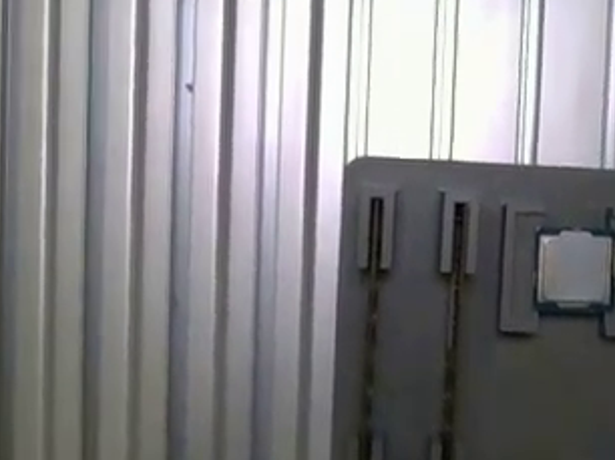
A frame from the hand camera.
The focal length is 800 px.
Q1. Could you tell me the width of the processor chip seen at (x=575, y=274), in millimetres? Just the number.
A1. 33

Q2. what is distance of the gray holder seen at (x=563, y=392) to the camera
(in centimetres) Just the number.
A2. 36

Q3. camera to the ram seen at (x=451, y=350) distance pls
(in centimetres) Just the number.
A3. 36

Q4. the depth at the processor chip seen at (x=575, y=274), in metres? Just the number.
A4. 0.35

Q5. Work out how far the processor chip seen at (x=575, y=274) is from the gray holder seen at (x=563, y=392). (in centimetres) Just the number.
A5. 6

